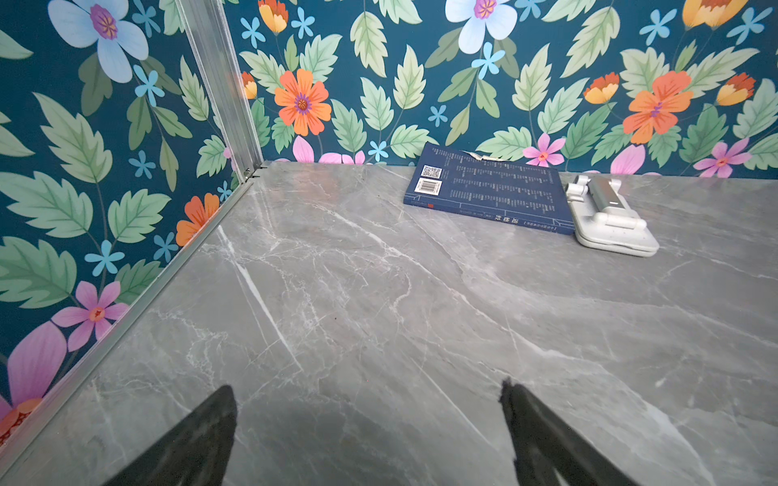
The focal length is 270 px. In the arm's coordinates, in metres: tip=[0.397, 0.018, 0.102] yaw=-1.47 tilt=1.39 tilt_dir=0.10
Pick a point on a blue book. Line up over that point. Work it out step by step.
Blue book: at (511, 193)
Going straight down, the gripper lands at: (374, 485)
Error right in the picture ~ 0.174 m
Error up in the picture ~ 0.255 m
Picture right, in the arm's axes = (cos(yaw), sin(yaw)) = (cos(-1.47), sin(-1.47)) = (0.101, -0.995)
Picture up, in the arm's axes = (-sin(yaw), cos(yaw)) = (0.995, 0.101)
Move = error right * picture right + error up * picture up = 0.174 * (0.101, -0.995) + 0.255 * (0.995, 0.101) = (0.271, -0.147) m
Goal = tip + move = (0.397, 0.018) + (0.271, -0.147) = (0.668, -0.129) m
Distance to move = sqrt(0.271**2 + (-0.147)**2) = 0.308 m
Already lined up (within 0.02 m)? 0.308 >= 0.02, so no
